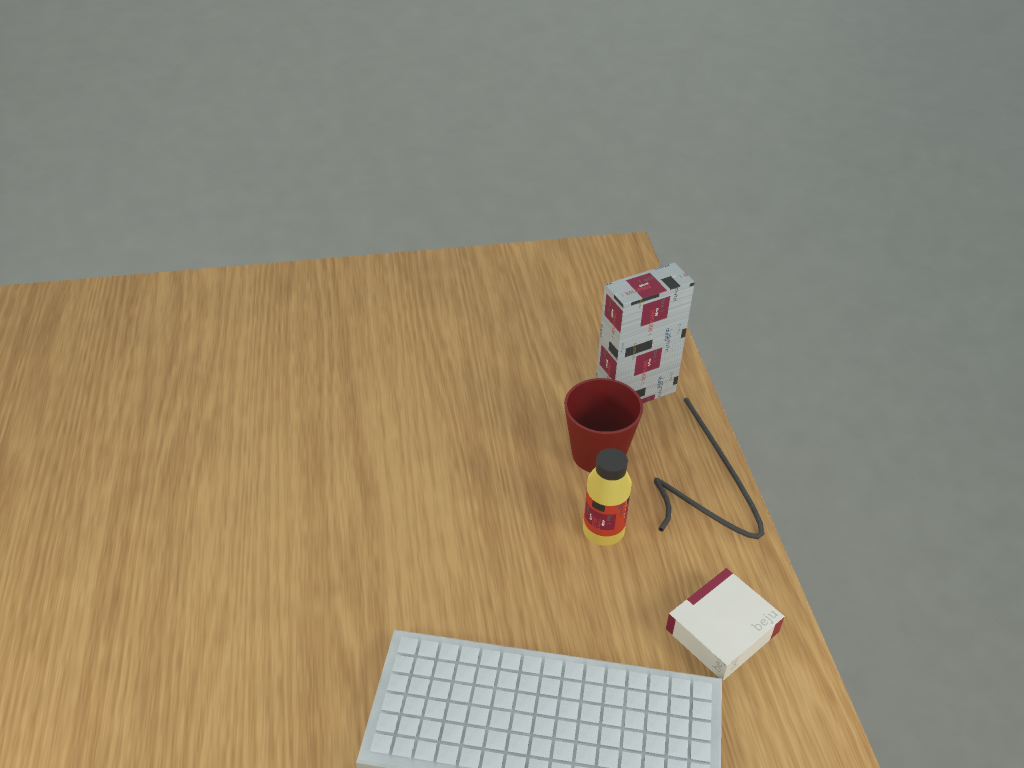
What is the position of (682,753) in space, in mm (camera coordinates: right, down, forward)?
(143, 310, 842)

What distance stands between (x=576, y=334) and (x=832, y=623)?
2.859ft

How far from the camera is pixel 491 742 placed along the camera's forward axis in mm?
847

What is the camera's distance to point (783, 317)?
2.40 metres

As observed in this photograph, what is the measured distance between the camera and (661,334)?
110.0 cm

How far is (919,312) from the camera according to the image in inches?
95.15

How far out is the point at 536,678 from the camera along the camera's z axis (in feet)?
2.92

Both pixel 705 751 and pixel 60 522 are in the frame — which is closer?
pixel 705 751

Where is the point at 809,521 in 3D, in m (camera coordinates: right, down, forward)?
(0.578, 0.267, 1.951)

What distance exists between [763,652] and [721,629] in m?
0.05

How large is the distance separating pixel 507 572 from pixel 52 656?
1.403 feet

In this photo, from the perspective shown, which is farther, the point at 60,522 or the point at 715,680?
the point at 60,522

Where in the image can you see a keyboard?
(534,710)

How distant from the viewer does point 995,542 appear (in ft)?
6.30

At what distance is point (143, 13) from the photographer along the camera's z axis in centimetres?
357.8

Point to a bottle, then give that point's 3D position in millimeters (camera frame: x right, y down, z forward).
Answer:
(607, 498), at (92, 110, 968)

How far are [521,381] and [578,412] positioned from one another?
11.9 cm

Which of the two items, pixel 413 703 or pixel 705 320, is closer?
pixel 413 703

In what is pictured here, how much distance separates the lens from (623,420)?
3.600 feet
